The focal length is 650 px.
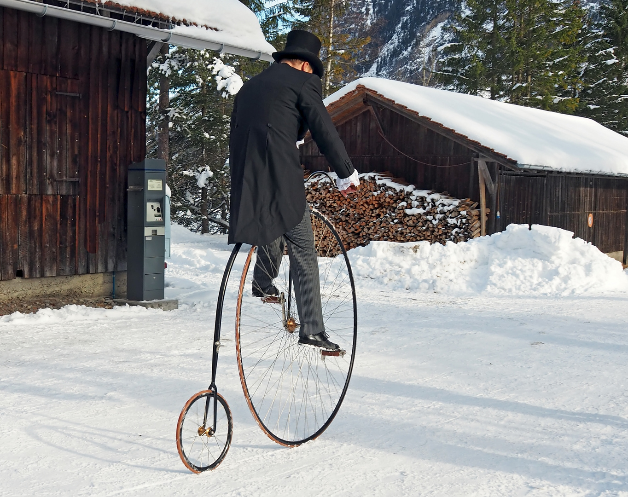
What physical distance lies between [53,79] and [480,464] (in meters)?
7.14

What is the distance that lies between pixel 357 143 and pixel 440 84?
23243 millimetres

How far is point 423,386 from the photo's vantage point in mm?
5152

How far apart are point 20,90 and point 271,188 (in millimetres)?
5581

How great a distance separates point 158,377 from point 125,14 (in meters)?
4.84

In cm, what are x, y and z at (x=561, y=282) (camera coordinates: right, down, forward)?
(423, 59, 1115)

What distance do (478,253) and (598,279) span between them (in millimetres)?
2133

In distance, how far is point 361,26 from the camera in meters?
35.9

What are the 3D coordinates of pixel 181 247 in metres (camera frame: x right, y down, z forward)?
(-3.78, -0.02, 18.59)

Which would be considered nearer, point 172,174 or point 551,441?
point 551,441

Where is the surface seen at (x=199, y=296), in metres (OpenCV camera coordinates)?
(-1.63, 0.68, 9.33)

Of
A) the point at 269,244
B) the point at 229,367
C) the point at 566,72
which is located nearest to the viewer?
the point at 269,244

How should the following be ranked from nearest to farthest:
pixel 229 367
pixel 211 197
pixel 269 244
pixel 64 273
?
pixel 269 244 < pixel 229 367 < pixel 64 273 < pixel 211 197

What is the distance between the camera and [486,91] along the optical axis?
37.8m

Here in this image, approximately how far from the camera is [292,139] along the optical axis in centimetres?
386

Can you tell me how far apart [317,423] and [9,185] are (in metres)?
5.60

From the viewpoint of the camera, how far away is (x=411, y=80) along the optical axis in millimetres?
69625

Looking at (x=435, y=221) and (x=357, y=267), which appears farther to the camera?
(x=435, y=221)

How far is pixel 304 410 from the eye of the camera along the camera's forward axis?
448 centimetres

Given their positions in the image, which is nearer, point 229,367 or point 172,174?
point 229,367

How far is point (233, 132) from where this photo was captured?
3.94 meters

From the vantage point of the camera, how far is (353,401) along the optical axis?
473 centimetres

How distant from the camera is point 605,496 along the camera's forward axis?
10.5 feet
